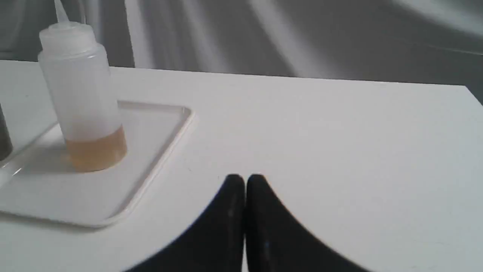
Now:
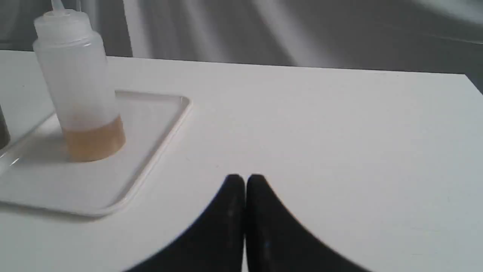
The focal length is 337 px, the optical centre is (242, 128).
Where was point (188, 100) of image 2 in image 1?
[190, 111]
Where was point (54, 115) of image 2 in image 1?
[57, 125]
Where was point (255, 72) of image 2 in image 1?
[256, 82]
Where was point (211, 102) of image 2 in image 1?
[213, 112]
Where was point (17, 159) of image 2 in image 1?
[19, 169]
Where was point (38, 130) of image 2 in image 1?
[40, 140]
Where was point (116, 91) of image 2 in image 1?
[118, 102]
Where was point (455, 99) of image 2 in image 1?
[455, 110]
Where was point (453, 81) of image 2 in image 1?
[452, 91]
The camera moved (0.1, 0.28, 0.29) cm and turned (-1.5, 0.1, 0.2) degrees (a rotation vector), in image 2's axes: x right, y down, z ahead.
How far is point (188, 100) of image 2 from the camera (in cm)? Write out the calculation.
Match in image 1: (190, 111)
Lens distortion: small
Without the rotation = (190, 111) rotated by (1.5, -0.1, -0.2) degrees = (189, 102)
Disparity in y = 102 − 100 = 2 px, too small to triangulate
Estimated depth ≈ 57.7 cm
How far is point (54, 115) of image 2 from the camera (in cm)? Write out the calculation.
Match in image 1: (57, 125)
Lens distortion: small
Without the rotation = (57, 125) rotated by (1.5, -0.1, -0.2) degrees = (56, 117)
Disparity in x = 56 − 54 = 2 px, too small to triangulate
Estimated depth ≈ 52.5 cm
